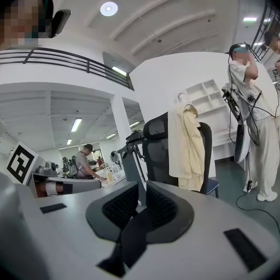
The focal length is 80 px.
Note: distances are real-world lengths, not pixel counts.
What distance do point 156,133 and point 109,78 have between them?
8.263 ft

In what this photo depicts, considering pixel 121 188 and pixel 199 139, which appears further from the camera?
pixel 199 139

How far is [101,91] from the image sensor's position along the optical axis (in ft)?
5.104

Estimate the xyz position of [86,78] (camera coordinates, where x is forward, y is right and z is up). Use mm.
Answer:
(1319, -1122, 1305)

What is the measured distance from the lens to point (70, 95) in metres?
1.460

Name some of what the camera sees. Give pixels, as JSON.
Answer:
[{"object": "mezzanine railing", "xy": [64, 59]}]

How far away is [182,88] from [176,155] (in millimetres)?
2000

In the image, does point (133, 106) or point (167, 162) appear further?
point (133, 106)

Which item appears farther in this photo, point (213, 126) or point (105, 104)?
point (105, 104)

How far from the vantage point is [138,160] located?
112.3 cm

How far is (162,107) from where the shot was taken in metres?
2.063

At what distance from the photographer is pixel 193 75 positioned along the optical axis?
56.81 inches

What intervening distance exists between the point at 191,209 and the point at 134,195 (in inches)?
2.71

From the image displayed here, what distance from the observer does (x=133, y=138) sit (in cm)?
116.2

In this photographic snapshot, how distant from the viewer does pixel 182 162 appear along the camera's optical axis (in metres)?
0.371

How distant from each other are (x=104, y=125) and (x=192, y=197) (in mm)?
4432

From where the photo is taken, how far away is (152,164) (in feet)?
2.102

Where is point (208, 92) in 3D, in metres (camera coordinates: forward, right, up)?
(1.318, 1.450, 1.017)
